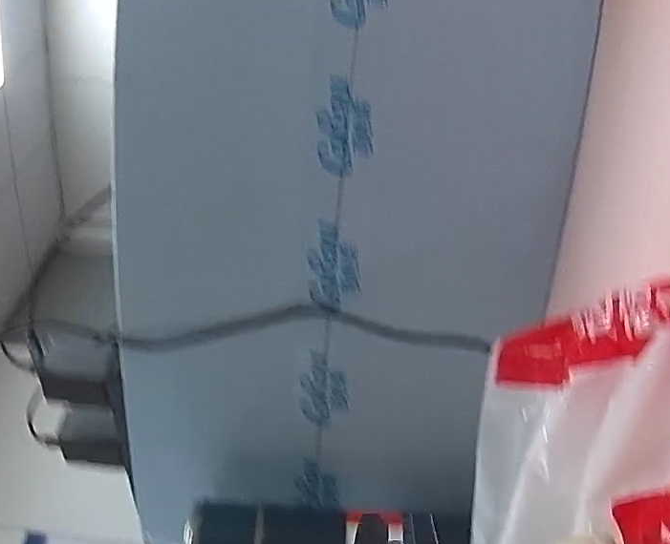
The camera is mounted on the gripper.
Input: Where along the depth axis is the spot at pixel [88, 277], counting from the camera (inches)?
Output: 168.0 in.
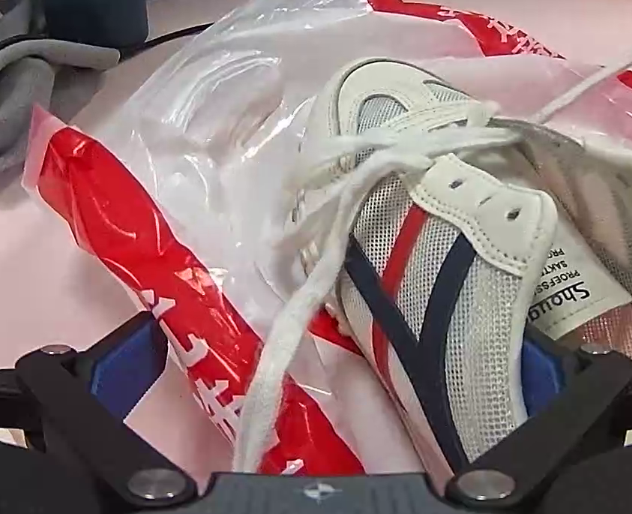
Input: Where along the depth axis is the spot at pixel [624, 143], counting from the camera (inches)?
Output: 10.9 in.
